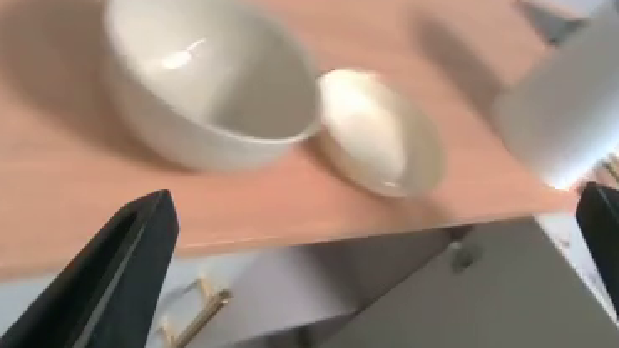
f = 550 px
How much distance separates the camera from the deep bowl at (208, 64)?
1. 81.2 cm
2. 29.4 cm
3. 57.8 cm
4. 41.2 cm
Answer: 4
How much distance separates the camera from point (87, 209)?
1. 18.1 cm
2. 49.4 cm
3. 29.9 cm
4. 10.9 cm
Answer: 3
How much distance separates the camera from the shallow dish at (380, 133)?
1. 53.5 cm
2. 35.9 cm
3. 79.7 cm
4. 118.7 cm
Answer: 1
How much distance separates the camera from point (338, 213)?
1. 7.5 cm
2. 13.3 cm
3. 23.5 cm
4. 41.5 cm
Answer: 4
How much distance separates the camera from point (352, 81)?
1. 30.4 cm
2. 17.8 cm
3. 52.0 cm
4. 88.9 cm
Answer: 3
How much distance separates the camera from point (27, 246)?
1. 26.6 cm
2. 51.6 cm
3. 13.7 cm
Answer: 1
